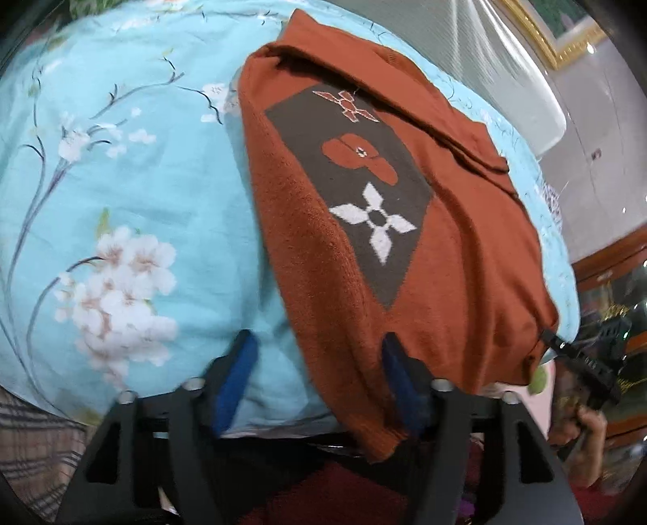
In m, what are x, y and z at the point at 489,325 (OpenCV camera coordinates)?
(0.154, 0.050, 0.185)

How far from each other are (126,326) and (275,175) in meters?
0.122

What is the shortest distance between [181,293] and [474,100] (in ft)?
3.021

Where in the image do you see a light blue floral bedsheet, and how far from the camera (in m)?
(121,194), 0.117 m

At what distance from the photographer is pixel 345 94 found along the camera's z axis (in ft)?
0.812

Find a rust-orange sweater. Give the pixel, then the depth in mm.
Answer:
(457,259), 214 mm

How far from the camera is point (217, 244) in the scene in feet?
0.459

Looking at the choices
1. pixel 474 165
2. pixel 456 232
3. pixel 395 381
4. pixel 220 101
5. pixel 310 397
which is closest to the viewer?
pixel 395 381

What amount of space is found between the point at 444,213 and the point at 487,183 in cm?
17.5

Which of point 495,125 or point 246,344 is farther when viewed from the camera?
point 495,125

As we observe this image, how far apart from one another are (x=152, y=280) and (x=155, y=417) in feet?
0.266

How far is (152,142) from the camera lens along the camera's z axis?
134mm

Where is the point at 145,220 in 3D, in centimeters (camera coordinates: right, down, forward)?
(-10.4, -3.0, 12.2)

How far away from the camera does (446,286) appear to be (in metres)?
0.195

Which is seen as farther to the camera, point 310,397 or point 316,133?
point 316,133

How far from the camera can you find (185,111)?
0.506 ft

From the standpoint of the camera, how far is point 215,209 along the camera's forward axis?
0.484ft

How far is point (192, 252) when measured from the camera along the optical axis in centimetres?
13.1

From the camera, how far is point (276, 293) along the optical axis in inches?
5.90

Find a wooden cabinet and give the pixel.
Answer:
(615, 275)
